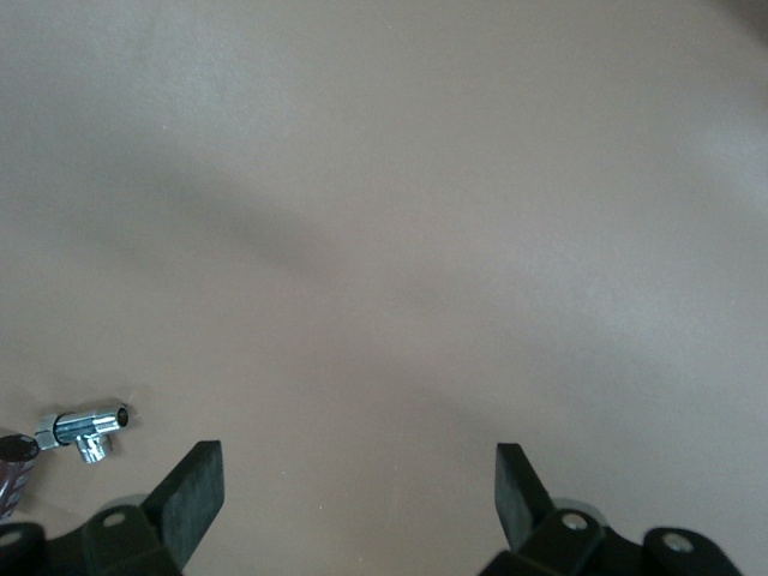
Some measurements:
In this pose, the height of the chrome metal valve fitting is 0.020 m.
